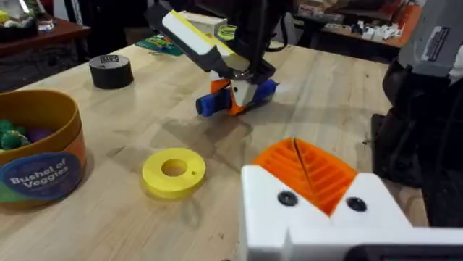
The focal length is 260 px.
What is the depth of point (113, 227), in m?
0.309
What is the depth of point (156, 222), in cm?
31.9
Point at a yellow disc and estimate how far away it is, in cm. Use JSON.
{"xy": [173, 172], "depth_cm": 38.4}
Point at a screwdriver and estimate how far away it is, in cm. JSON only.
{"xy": [216, 101], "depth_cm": 48.4}
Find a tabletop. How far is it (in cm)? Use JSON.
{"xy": [108, 217], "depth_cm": 31.9}
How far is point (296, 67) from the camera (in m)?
0.776
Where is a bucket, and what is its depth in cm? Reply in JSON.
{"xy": [40, 156], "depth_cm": 27.9}
